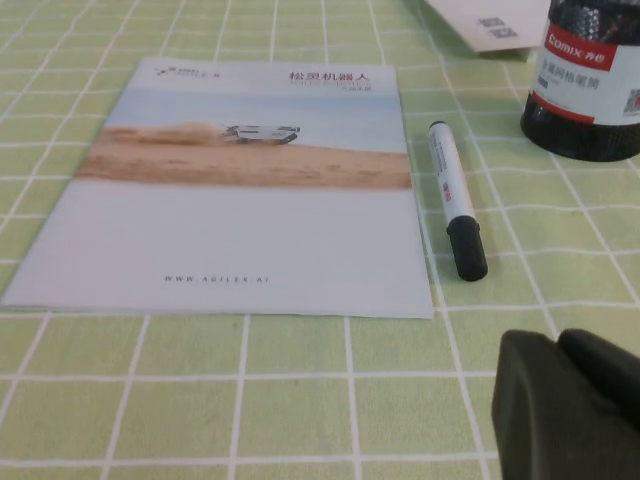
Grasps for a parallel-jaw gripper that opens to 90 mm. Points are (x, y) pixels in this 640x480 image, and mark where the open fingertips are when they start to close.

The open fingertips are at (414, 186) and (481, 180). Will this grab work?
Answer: Yes

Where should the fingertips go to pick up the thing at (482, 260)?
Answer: [[420, 196], [483, 197]]

